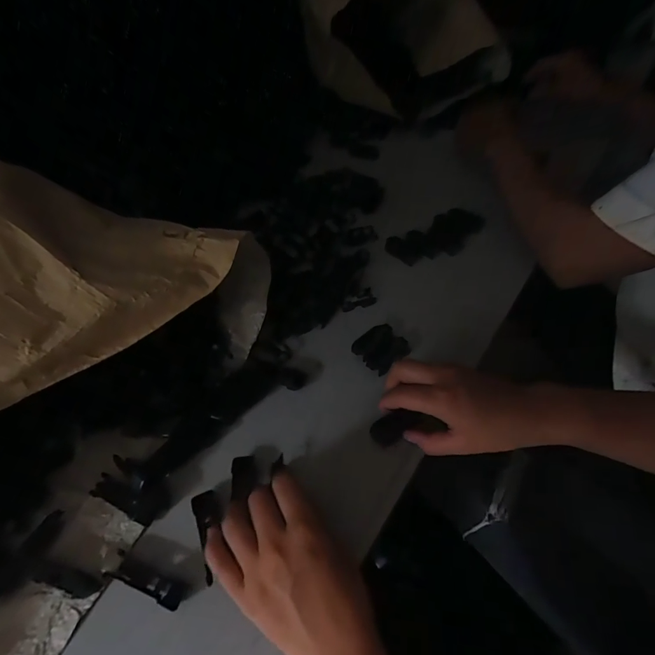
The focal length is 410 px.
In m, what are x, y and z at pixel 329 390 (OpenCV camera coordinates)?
(0.002, 0.063, 0.410)

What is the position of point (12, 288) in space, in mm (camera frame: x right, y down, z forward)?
(-207, -26, 269)

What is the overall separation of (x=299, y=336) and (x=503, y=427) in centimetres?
22.8

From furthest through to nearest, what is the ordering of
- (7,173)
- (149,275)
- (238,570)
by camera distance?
(7,173), (149,275), (238,570)

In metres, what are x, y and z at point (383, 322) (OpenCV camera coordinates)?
(0.062, -0.005, 0.455)

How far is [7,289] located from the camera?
0.268 metres

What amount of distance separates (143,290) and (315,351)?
0.194 meters

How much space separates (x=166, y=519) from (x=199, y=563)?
4.7cm

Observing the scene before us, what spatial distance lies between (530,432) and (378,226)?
328mm

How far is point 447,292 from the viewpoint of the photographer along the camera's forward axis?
47.9cm

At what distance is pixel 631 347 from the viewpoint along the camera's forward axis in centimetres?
48.4

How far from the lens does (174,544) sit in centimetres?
33.5

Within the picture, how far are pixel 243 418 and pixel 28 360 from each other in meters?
0.183

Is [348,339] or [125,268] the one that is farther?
[348,339]

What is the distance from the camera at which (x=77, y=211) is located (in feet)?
1.207

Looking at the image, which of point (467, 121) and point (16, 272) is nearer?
point (16, 272)

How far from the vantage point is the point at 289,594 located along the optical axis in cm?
25.6

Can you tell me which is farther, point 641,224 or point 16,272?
point 641,224

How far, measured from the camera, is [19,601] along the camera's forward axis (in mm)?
316

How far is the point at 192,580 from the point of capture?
316 mm

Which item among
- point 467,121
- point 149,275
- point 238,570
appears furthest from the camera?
point 467,121

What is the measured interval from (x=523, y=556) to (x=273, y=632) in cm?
28.7

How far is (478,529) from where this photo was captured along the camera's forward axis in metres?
0.447
